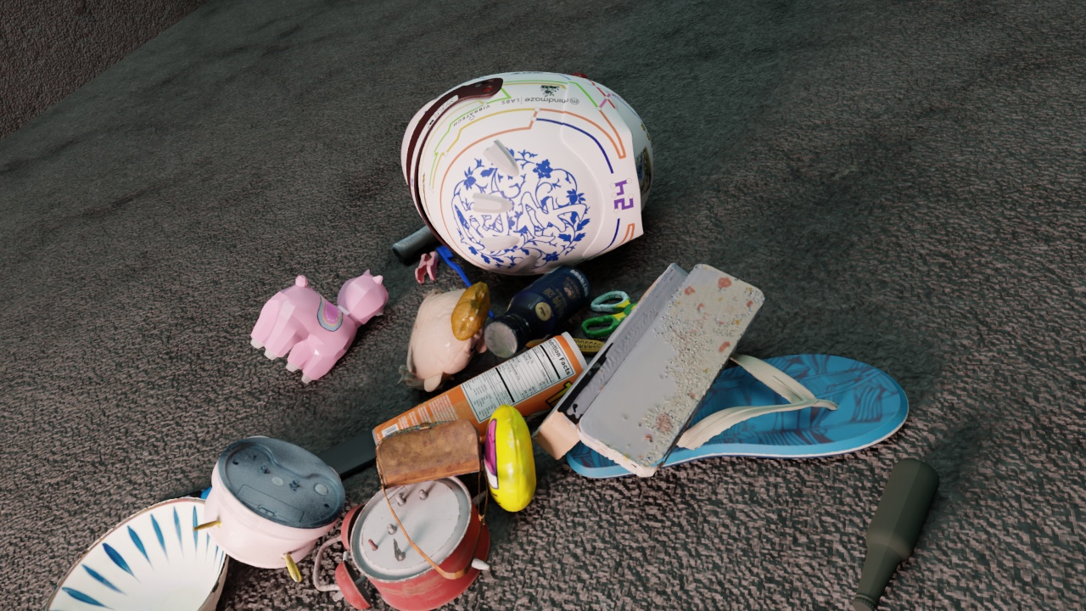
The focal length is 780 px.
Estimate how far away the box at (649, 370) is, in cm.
69.3
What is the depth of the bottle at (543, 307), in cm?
82.3
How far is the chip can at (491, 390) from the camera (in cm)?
76.1
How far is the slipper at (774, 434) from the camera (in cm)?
68.0
